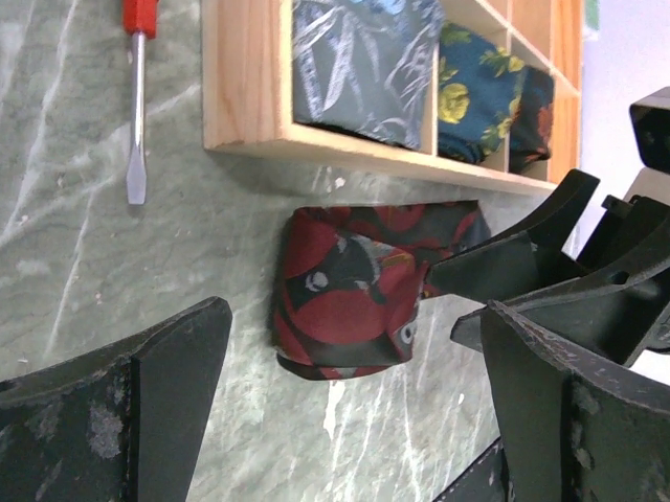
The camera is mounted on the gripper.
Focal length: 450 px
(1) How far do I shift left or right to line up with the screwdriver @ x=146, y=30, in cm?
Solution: I'd say 7.6 centimeters to the left.
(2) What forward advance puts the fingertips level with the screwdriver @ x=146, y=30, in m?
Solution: 0.082 meters along the approach axis.
